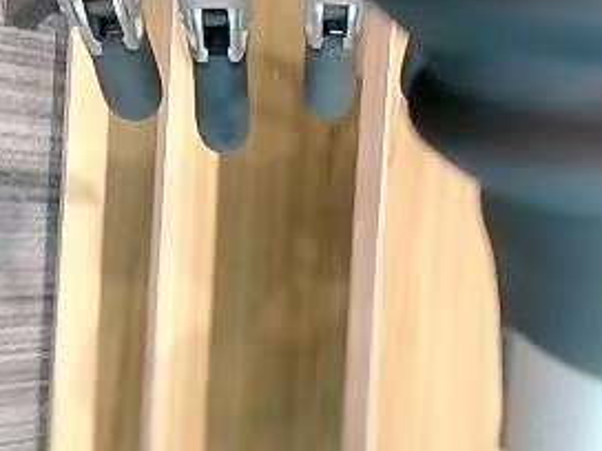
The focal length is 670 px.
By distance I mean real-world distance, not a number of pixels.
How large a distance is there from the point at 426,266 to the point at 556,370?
0.520ft

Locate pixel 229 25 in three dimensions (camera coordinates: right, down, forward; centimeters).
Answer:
(-1.4, -4.0, 13.3)

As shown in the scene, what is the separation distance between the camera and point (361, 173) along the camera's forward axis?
0.209 metres

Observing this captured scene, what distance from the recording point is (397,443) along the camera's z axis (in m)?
0.210

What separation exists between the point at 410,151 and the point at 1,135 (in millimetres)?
445

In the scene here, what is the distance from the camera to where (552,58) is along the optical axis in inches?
1.80

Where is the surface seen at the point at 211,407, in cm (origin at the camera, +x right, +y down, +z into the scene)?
(-4.8, 9.8, 35.6)

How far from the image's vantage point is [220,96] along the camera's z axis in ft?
0.495

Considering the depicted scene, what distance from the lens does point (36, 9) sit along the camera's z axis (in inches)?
19.80

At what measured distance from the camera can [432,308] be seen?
215mm

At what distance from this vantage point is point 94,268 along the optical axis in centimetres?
48.9

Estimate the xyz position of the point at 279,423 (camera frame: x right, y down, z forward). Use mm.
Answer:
(-12, 113, 382)

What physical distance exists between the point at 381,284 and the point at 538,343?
0.484 feet

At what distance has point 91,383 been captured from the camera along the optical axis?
496 mm

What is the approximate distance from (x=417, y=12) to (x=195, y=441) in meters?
0.337

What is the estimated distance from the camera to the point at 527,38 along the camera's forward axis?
0.149 ft
